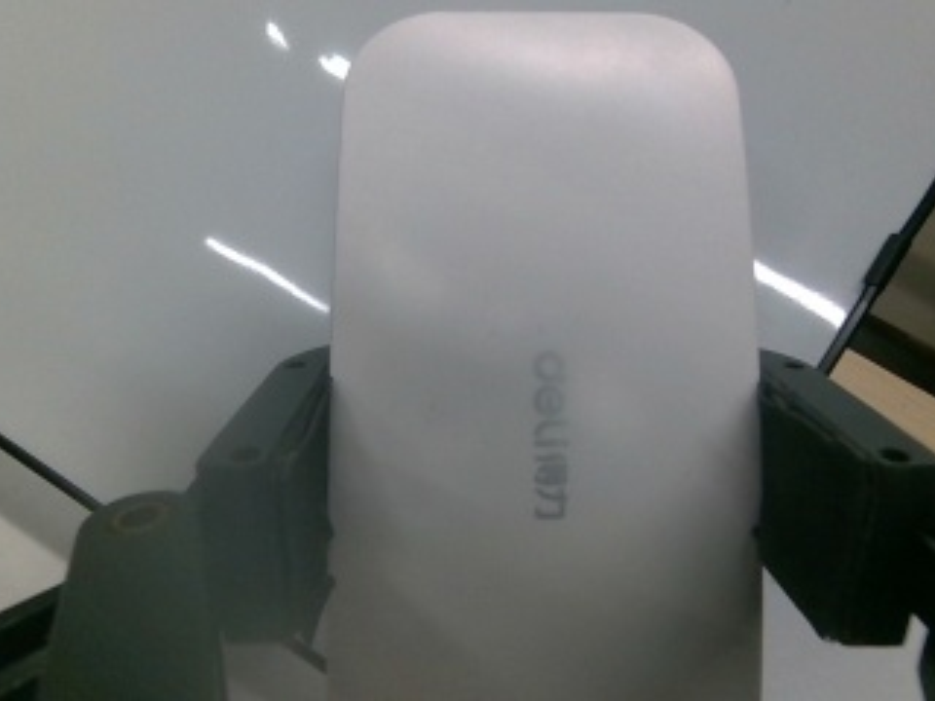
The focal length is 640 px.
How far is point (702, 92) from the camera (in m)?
0.093
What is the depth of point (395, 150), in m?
0.091
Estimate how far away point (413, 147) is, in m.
0.091
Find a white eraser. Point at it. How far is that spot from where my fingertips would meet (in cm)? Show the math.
Where the fingertips would meet: at (528, 387), depth ≈ 11.2 cm
White eraser: at (544, 430), depth ≈ 8.5 cm
Ahead = object depth - fingertip depth = 8.5 - 11.2 = -2.7 cm
Right of the fingertips ≈ 0.0 cm
Down from the fingertips ≈ 0.4 cm
Distance = √(ahead² + right² + down²) = √((-2.7)² + 0.0² + 0.4²) = 2.7 cm
